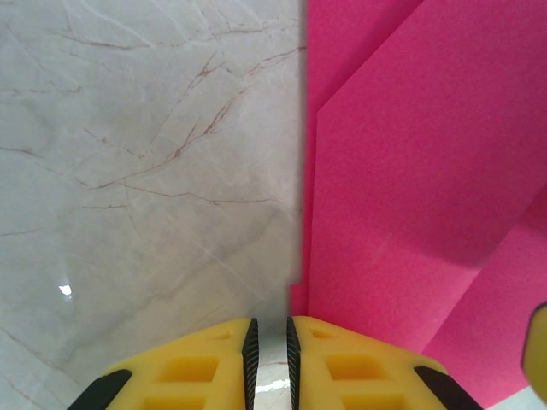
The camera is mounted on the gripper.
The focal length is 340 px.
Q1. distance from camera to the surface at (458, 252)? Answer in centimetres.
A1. about 9.7 centimetres

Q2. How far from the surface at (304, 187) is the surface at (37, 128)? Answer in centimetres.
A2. about 5.9 centimetres

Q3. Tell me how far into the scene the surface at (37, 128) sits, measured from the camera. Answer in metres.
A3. about 0.066 metres

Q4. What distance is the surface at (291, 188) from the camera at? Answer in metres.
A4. about 0.084 metres

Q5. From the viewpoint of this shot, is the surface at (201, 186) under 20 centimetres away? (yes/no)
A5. yes

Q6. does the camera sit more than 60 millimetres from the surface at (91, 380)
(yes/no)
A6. yes

